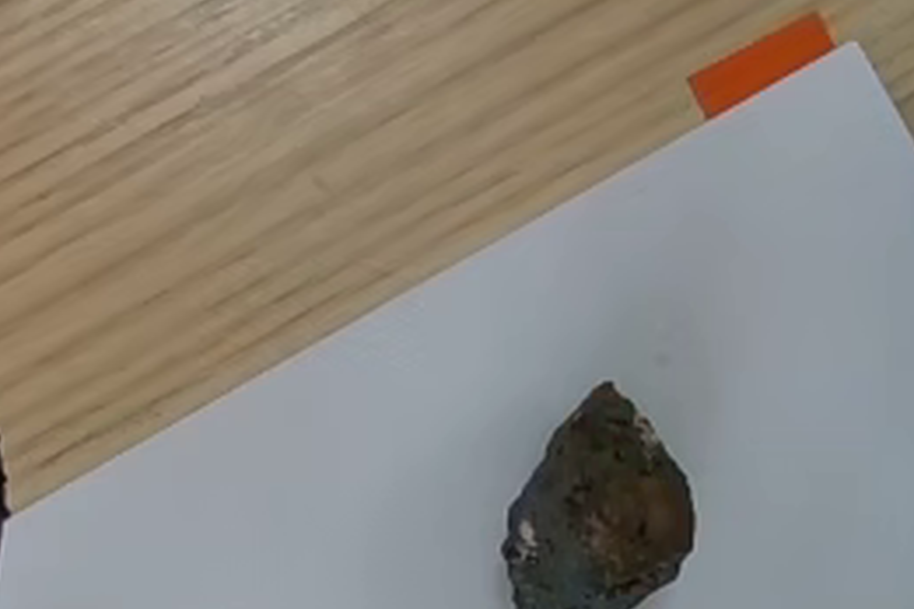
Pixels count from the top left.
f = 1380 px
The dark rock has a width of 2.5 centimetres.
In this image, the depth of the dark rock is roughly 14.5 centimetres.
